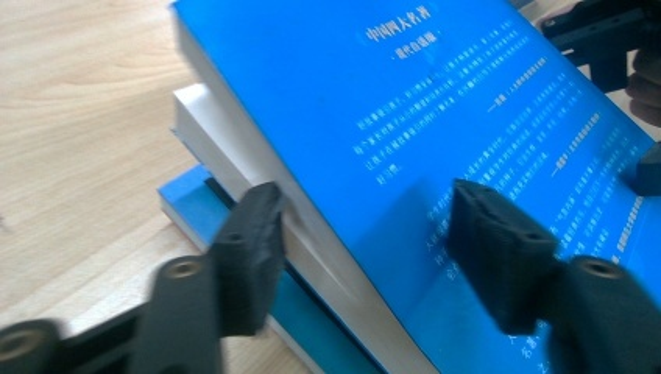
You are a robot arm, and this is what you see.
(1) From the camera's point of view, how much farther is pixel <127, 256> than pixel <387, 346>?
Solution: In this image, pixel <127, 256> is behind pixel <387, 346> by roughly 7.9 cm.
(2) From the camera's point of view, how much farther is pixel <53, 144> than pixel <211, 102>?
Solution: In this image, pixel <53, 144> is behind pixel <211, 102> by roughly 8.8 cm.
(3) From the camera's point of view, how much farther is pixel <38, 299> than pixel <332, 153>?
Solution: In this image, pixel <38, 299> is behind pixel <332, 153> by roughly 6.5 cm.
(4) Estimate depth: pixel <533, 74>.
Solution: Seen from the camera, pixel <533, 74> lies at a depth of 16.2 cm.
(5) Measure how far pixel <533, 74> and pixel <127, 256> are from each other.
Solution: Taking depth into account, pixel <533, 74> and pixel <127, 256> are 22.3 cm apart.
